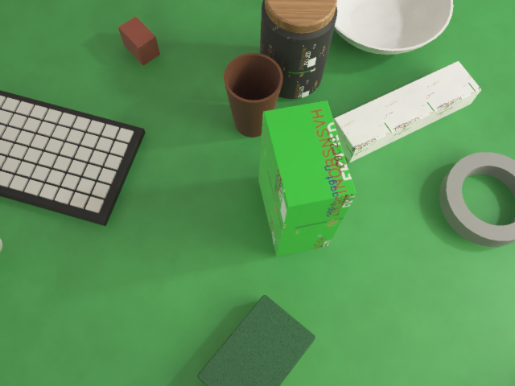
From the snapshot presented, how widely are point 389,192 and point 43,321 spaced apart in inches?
16.71

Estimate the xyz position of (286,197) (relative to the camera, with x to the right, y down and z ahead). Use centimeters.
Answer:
(2.5, 0.4, 44.0)

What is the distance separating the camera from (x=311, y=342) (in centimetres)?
52.6

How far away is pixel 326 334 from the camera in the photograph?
0.56m

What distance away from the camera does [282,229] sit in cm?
49.8

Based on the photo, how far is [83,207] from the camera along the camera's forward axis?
587mm

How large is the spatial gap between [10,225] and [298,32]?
15.60 inches

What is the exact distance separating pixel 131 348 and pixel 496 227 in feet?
1.41

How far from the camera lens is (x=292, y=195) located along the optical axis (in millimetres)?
441

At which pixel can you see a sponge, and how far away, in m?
(259,349), 0.522 m

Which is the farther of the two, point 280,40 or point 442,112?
point 442,112

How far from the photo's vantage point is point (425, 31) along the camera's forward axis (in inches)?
27.12

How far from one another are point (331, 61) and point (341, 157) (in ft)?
0.92

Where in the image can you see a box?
(405, 110)

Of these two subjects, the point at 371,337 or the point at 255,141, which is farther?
the point at 255,141

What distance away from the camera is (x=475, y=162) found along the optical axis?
0.61 meters

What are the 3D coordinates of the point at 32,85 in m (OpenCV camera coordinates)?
(-0.295, -0.141, 0.666)

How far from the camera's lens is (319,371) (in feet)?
1.77

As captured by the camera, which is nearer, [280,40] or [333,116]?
[280,40]
